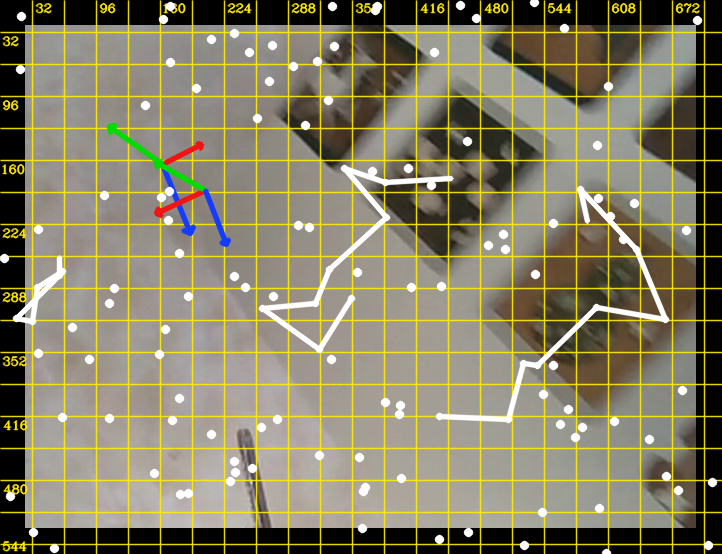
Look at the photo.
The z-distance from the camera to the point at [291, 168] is 9.1 inches.
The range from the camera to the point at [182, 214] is 15.6 inches.
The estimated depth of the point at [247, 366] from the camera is 13.2 inches.
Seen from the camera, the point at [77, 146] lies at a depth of 19.0 inches.
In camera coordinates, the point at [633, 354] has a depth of 6.2 inches.
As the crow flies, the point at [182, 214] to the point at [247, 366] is 4.1 inches.
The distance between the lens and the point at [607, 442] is 6.0 inches.
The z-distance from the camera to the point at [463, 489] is 6.6 inches.
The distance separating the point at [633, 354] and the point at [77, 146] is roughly 16.2 inches.
